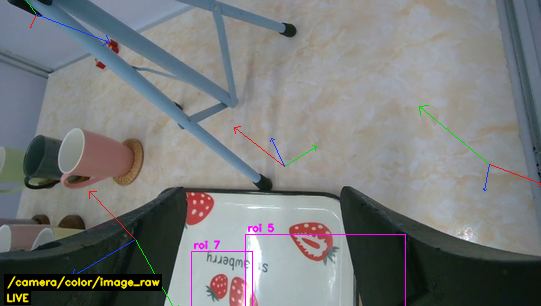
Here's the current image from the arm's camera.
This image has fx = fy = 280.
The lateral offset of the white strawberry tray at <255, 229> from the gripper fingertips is 1.7 cm to the left.
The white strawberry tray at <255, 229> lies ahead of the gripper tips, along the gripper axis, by 9.2 cm.
